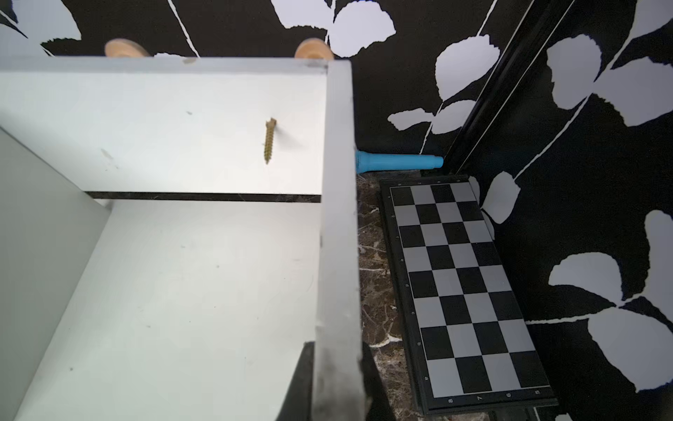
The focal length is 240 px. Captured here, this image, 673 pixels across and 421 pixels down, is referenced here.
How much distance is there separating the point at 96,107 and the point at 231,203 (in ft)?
0.332

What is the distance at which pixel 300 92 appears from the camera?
115 millimetres

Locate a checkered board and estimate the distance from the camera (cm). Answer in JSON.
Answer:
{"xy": [462, 283], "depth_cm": 37.6}

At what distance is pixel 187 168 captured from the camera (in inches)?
5.95

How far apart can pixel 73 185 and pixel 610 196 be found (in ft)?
1.624

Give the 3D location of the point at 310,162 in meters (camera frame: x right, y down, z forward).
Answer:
(-0.014, -0.031, 0.147)

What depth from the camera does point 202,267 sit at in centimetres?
18.1

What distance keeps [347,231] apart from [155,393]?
0.167 m

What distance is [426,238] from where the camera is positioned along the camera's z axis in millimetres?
411

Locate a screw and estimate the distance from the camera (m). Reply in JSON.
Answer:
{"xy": [270, 140], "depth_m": 0.129}

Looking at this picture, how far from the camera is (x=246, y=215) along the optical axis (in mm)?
201

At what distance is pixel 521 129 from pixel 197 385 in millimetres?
494

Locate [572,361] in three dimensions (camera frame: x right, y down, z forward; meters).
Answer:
(0.321, 0.182, 0.315)

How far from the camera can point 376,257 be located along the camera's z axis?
17.33 inches

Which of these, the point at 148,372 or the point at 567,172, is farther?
the point at 567,172

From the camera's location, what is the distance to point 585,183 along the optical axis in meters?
0.284

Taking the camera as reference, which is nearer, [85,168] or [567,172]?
[85,168]

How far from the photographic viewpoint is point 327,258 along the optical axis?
0.069 metres

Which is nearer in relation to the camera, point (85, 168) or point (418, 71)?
point (85, 168)
